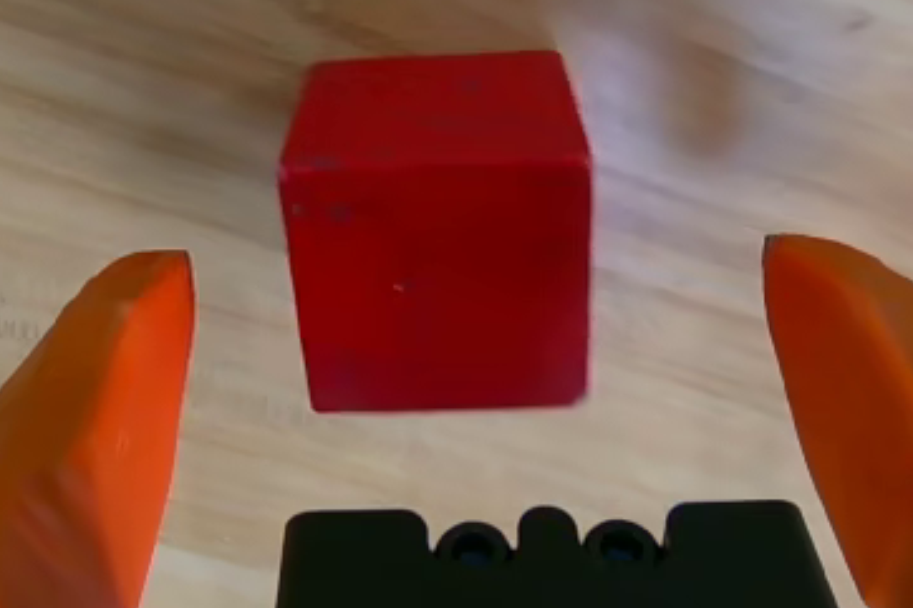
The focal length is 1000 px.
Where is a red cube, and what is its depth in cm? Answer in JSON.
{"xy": [435, 172], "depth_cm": 12.3}
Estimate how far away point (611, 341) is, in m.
0.186
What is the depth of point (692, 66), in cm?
15.9
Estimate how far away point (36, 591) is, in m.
0.090
